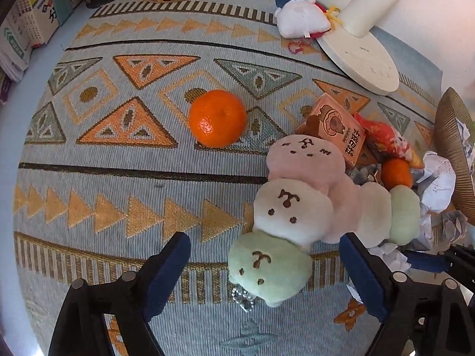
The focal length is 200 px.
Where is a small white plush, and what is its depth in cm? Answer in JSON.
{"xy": [292, 211], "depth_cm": 10.9}
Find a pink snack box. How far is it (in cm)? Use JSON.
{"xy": [329, 121], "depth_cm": 15.6}
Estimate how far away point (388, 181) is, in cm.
17.1
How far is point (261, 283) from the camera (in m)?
0.098
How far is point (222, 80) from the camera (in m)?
0.155
